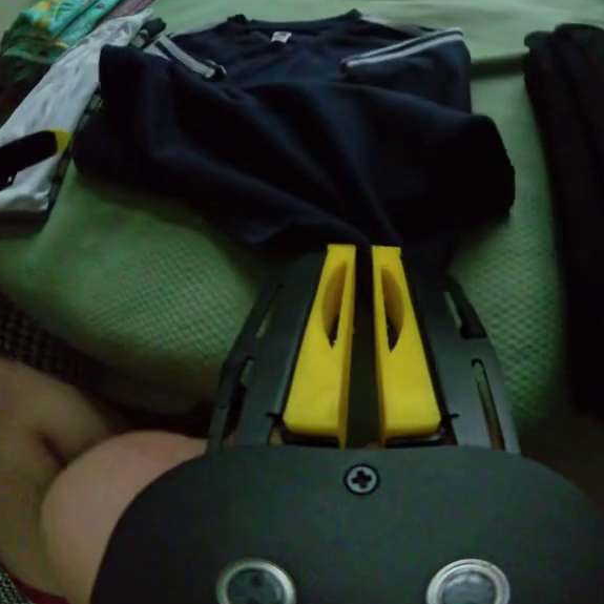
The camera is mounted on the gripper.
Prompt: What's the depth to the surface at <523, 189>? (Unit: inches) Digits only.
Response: 7.1

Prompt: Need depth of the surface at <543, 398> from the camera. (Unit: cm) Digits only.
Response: 14.4

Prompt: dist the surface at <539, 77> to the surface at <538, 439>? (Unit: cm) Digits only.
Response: 30.0

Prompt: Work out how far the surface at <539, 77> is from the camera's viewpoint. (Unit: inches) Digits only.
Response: 5.8

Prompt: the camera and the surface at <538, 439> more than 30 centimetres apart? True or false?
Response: False

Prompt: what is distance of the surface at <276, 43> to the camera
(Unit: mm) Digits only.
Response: 278

